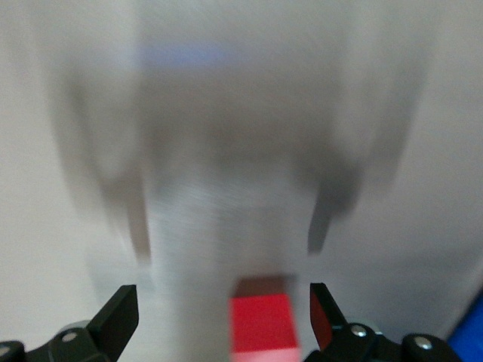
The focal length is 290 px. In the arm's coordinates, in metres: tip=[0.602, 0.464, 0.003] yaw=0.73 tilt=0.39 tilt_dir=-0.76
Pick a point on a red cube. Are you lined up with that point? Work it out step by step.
Red cube: at (260, 325)
Spot straight below the gripper: (224, 278)
Offset right in the image ≈ 0.020 m
Offset up in the image ≈ -0.017 m
Image right, in the arm's axes = (cos(yaw), sin(yaw)) = (cos(0.73), sin(0.73)) = (0.745, 0.667)
Image up, in the arm's axes = (-sin(yaw), cos(yaw)) = (-0.667, 0.745)
Move = offset right × image right + offset up × image up = 0.020 × (0.745, 0.667) + (-0.017) × (-0.667, 0.745) = (0.026, 0.001) m
New position = tip + move = (0.602, 0.464) + (0.026, 0.001) = (0.628, 0.465) m
Length of the move = √(0.026² + 0.001²) = 0.026 m
Lined up (within 0.02 m)? 0.026 ≥ 0.02, so no
